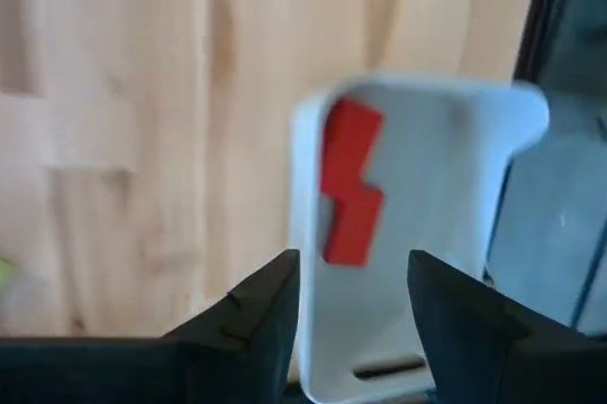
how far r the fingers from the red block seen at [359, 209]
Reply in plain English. 15.1 cm away.
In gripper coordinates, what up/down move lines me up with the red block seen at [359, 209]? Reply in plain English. It's 3.6 cm down.
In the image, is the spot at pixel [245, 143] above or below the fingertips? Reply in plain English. In the image, the spot at pixel [245, 143] is above the fingertips.
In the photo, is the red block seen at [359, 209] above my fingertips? Yes.
